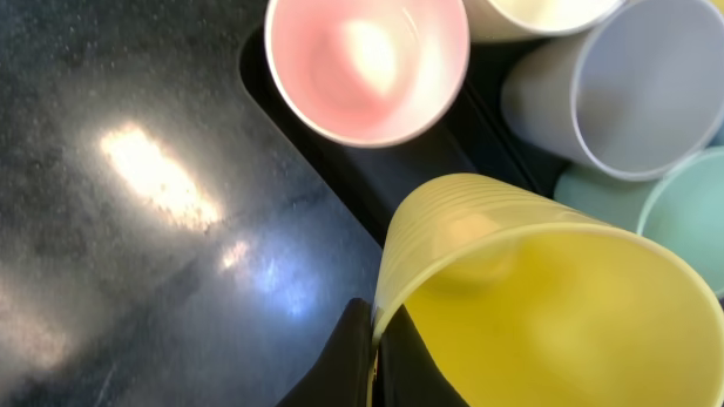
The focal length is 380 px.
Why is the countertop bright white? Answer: It isn't; it's dark, nearly black
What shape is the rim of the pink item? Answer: Round
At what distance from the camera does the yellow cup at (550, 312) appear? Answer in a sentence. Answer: Judging by eye, the yellow cup at (550, 312) is 132 millimetres from the camera.
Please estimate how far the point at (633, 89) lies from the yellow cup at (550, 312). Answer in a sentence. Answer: The distance of the point at (633, 89) from the yellow cup at (550, 312) is about 128 millimetres.
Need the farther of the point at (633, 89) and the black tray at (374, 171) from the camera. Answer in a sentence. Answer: Looking at the point at (633, 89) and the black tray at (374, 171), the one further back is the black tray.
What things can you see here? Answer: Colorful cups, a black tray, dark surface, gripper
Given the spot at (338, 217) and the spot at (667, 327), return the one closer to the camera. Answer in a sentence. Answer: Comparing how far the spot at (338, 217) and the spot at (667, 327) are from the camera, the nearer is the spot at (667, 327).
